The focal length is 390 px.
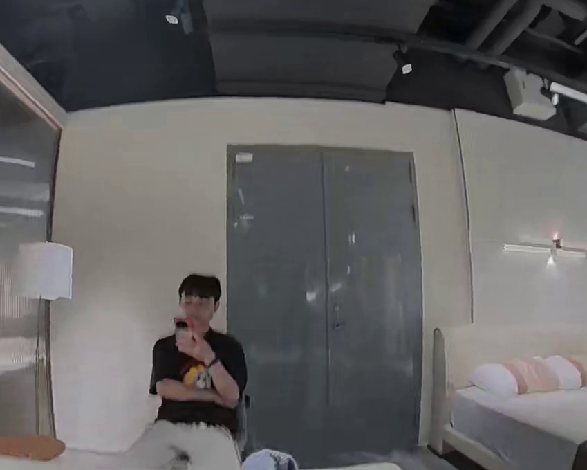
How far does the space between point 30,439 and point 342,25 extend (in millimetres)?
2965

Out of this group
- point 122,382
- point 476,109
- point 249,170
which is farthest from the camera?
point 476,109

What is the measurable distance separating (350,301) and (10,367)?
7.747 ft

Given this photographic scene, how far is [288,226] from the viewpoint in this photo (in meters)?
2.869

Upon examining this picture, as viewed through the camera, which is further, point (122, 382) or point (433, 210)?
point (433, 210)

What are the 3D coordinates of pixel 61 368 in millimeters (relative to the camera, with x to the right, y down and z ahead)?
(-1708, 912, 2428)

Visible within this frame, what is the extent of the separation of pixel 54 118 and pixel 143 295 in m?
1.639

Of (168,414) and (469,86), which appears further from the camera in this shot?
(469,86)

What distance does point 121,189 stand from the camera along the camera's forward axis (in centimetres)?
280.5

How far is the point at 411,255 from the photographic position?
292.2cm

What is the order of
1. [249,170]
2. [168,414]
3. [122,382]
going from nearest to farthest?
[168,414] → [122,382] → [249,170]

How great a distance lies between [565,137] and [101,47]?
14.457 ft

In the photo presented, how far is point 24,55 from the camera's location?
3.090 m

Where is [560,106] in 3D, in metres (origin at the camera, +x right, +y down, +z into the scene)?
(2.766, -1.494, 3.480)

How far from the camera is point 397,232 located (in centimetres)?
294.7

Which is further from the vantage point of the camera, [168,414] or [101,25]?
[101,25]

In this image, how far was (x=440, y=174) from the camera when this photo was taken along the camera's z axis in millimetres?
3095

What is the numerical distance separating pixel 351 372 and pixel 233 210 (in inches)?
56.99

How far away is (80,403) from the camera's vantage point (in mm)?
2386

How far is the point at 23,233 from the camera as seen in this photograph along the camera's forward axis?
2.296 m

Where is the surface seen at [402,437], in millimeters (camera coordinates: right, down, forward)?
(865, 1478, 2631)

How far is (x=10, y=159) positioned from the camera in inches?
84.76

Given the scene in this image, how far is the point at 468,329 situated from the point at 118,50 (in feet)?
11.988
